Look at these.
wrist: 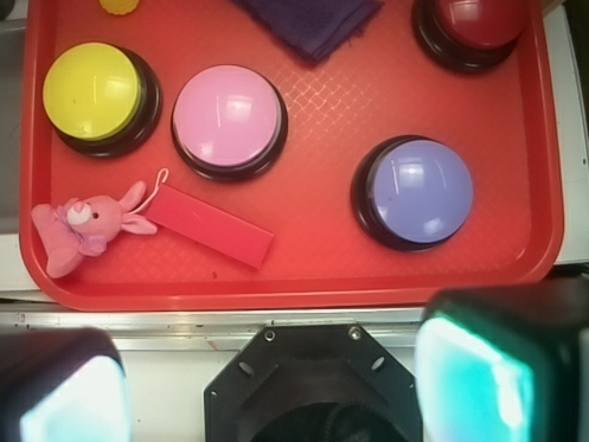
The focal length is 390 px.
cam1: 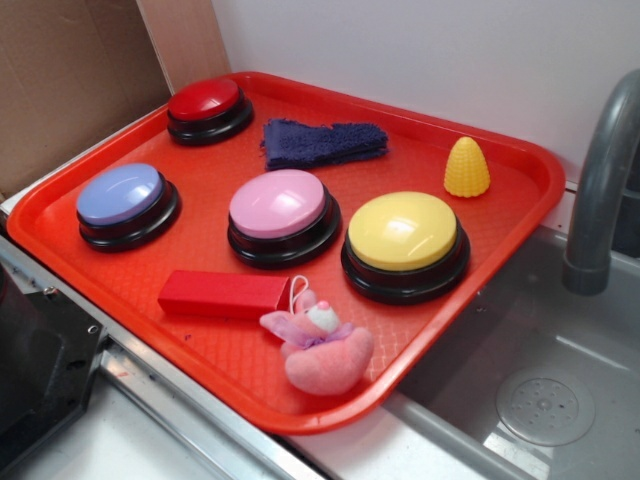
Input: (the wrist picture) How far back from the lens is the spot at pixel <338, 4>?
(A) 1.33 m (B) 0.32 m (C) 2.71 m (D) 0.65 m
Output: B
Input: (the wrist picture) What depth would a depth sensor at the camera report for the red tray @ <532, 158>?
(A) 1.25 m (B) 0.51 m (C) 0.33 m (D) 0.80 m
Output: C
